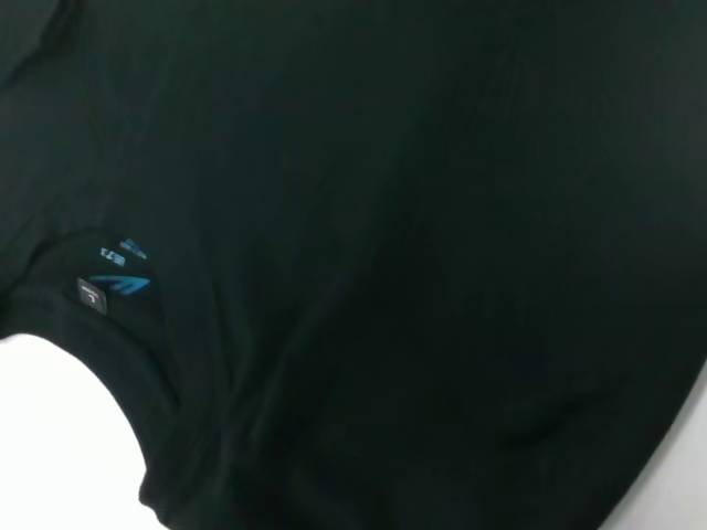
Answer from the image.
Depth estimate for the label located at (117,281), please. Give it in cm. Roughly 30.8cm.
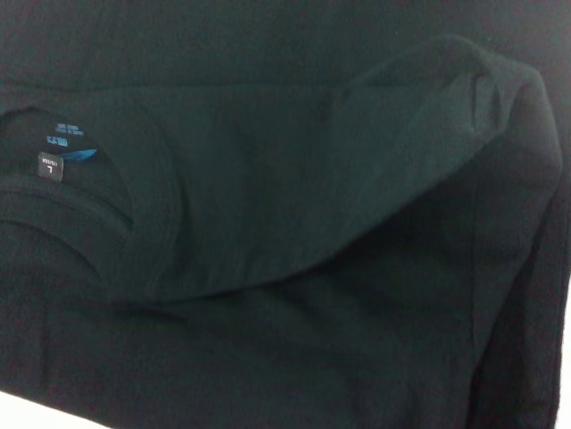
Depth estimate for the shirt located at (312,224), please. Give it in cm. Roughly 25.3cm.
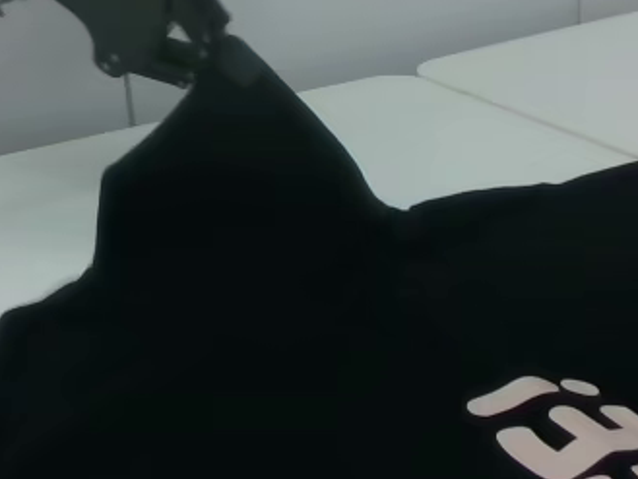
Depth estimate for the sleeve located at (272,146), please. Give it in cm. Roughly 56.7cm.
